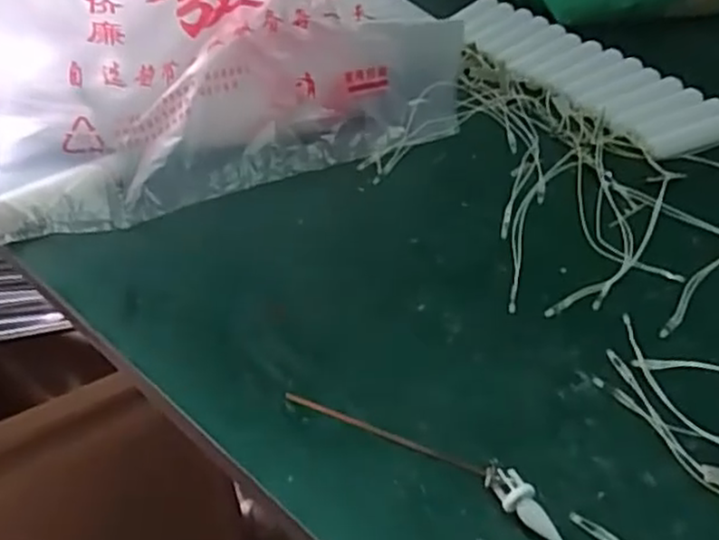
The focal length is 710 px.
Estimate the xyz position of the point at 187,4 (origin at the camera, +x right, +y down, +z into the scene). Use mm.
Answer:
(-116, -180, 478)

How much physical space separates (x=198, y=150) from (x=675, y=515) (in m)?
0.336

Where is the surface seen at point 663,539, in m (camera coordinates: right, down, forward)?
(0.128, 0.114, 0.299)

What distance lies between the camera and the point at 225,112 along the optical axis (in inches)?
18.30

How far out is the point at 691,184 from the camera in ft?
1.579

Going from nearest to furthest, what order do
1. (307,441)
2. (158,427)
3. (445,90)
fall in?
(307,441), (445,90), (158,427)

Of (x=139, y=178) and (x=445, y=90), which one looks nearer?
(x=139, y=178)

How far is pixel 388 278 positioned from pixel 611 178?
187 mm

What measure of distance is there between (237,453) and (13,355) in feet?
2.645

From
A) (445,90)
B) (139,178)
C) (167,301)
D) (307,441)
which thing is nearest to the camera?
(307,441)

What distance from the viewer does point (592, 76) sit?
1.865 feet

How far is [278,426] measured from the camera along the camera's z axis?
1.098 ft

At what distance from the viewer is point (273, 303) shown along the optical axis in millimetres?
401

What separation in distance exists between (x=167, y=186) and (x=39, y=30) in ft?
0.596

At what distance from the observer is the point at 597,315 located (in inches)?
15.63

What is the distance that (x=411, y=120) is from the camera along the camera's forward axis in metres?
0.514

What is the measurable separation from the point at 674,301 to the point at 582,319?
0.056m

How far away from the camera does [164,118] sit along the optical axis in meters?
0.461

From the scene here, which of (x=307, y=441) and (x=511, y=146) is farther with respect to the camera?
(x=511, y=146)

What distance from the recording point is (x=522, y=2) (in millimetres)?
690

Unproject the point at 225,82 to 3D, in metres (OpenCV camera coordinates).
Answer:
(-0.088, -0.122, 0.460)

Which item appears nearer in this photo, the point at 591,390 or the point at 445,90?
the point at 591,390

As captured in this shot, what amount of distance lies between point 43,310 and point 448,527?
2.880 ft
